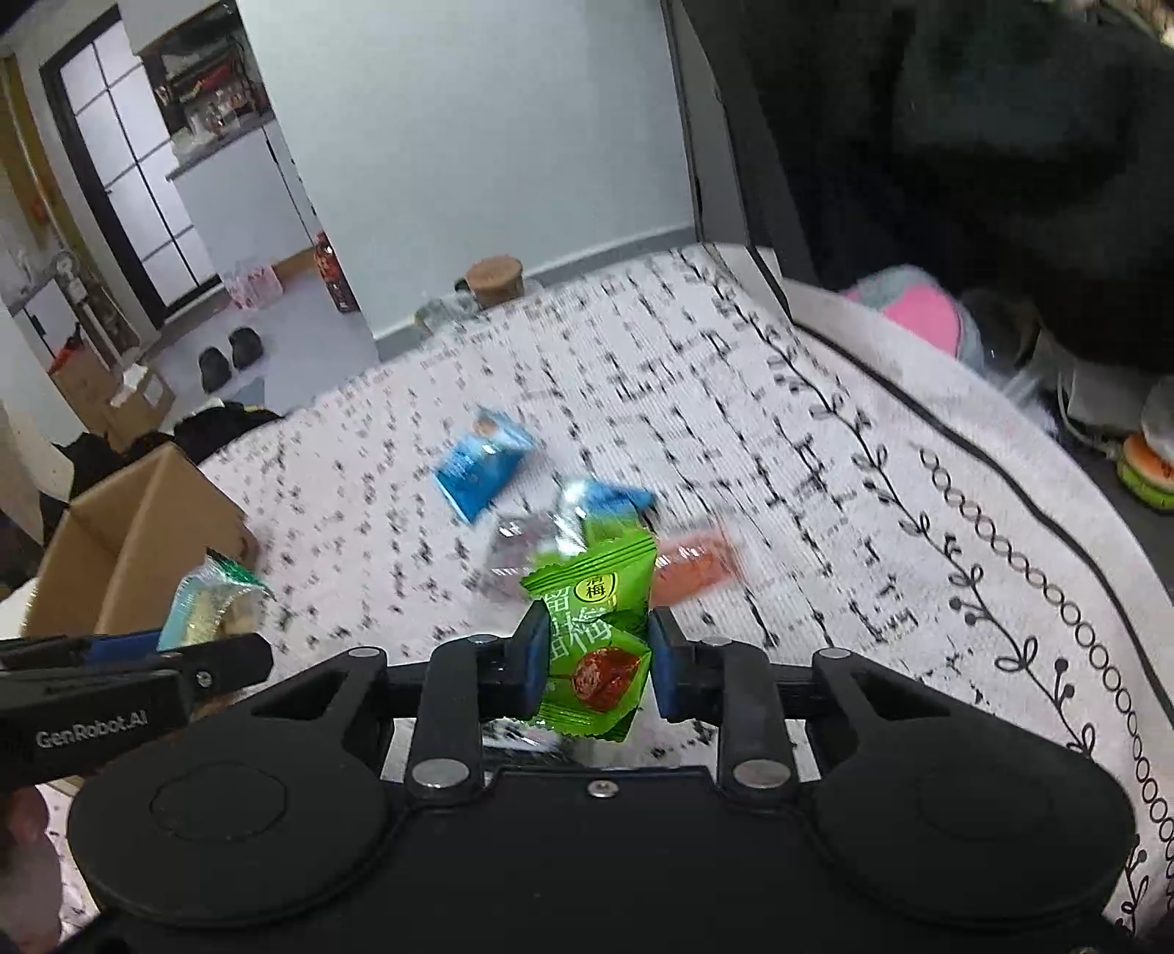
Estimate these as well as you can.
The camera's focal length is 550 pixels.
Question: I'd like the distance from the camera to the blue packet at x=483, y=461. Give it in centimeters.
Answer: 29.0 cm.

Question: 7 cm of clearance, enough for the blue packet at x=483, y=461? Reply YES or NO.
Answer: YES.

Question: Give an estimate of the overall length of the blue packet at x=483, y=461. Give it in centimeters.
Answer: 5.7 cm.

